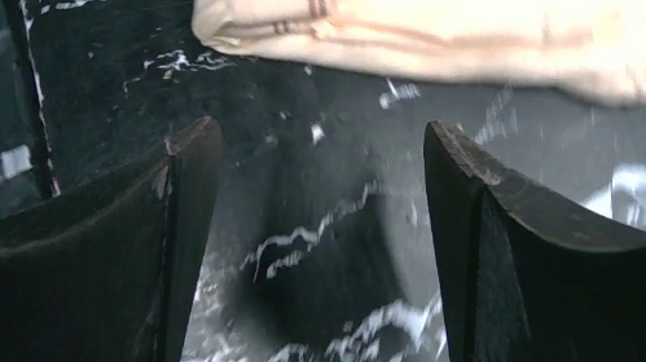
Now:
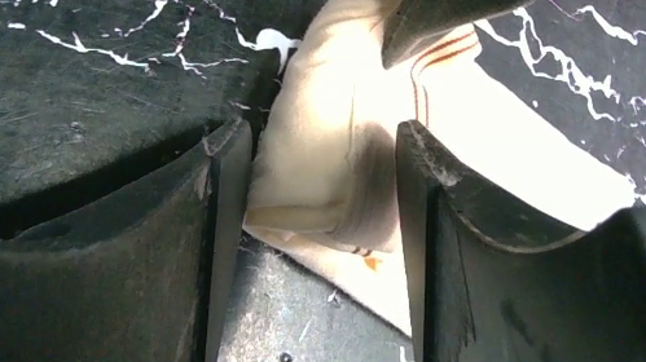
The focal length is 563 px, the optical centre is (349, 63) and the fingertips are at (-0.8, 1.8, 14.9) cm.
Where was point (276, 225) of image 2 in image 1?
[221, 35]
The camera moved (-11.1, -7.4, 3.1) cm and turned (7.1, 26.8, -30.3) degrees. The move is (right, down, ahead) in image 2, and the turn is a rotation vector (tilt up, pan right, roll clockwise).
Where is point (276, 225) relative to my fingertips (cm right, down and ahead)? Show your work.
Same point in image 1: (221, 35)
Lens distortion: small
Corrected for the turn = (221, 35) rotated by (-7.1, -26.8, 30.3) degrees = (-76, -51)
Disparity in x = -76 - 276 = -352 px
Pixels from centre = -76 - 349 = -425 px
Depth = (focal length × move right - pixels from centre × move ahead) / disparity = (563 × (-11.1) - (-425) × 3.1) / (-352) = (-6249.3 - (-1317.5)) / (-352) = -4931.8 / (-352) = 14.0 cm
Right of the camera = (x - centre x) × depth / focal length = (276 - 349) × 14.0 / 563 = -1.8 cm
Down from the camera = (y - centre y) × depth / focal length = (225 - 63) × 14.0 / 563 = 4.0 cm
From the fingertips = (right, down, depth) - fingertips = (-1.8, 4.0, 14.0) - (-0.8, 1.8, 14.9) = (-1.0, 2.2, -0.9) cm
Between the fingers? yes
